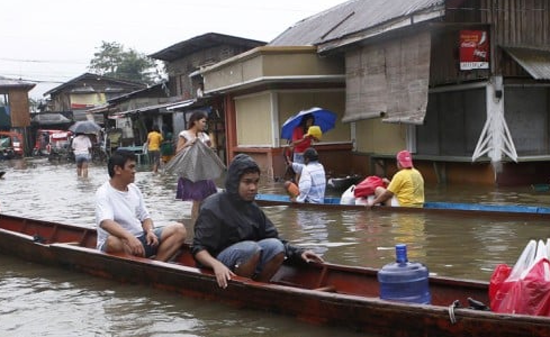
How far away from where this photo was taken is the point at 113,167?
24.7ft

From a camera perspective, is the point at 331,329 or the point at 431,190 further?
the point at 431,190

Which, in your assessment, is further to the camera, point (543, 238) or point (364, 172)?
point (364, 172)

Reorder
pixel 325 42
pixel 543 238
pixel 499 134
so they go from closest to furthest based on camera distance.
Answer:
pixel 543 238, pixel 499 134, pixel 325 42

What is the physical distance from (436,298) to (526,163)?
36.7 feet

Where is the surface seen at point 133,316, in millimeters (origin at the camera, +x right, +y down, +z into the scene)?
(-1282, 1342, 6878)

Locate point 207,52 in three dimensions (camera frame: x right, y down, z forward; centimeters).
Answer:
(-304, -525, 3521)

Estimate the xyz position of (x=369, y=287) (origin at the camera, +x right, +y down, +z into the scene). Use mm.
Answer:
(833, 1046, 6615)

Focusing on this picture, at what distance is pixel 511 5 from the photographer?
52.3 feet

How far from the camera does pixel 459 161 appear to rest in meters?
17.0

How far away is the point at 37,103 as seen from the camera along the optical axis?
64.4 m

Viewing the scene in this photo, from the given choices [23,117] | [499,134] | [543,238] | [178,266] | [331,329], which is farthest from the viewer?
[23,117]

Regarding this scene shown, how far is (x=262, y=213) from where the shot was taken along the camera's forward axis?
272 inches

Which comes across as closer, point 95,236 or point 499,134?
point 95,236

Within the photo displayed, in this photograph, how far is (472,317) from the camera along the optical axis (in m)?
4.88

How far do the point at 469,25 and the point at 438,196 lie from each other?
3.55 m

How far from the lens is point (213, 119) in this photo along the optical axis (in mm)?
28595

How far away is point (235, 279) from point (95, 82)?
51649 mm

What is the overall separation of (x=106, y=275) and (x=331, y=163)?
13.1 m

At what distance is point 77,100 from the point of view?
56262 millimetres

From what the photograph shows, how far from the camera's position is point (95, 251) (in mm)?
8337

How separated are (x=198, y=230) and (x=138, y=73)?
63374 millimetres

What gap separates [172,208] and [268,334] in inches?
401
